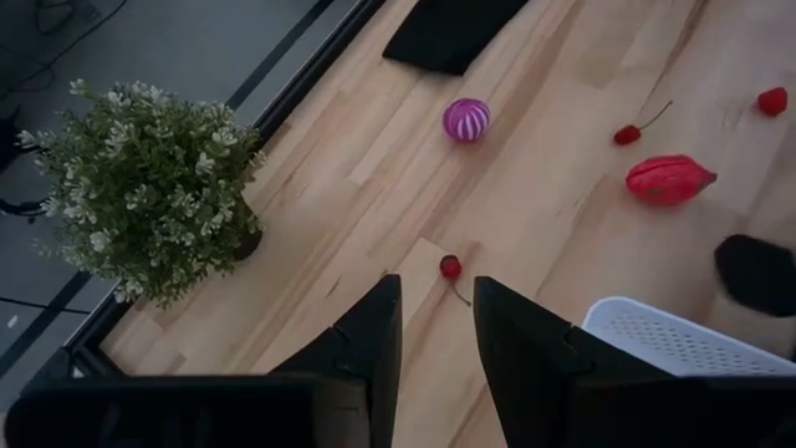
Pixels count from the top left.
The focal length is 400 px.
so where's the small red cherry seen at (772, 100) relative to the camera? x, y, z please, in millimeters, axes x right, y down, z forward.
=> (391, -134, 419)
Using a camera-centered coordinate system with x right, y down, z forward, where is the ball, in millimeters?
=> (72, -122, 444)
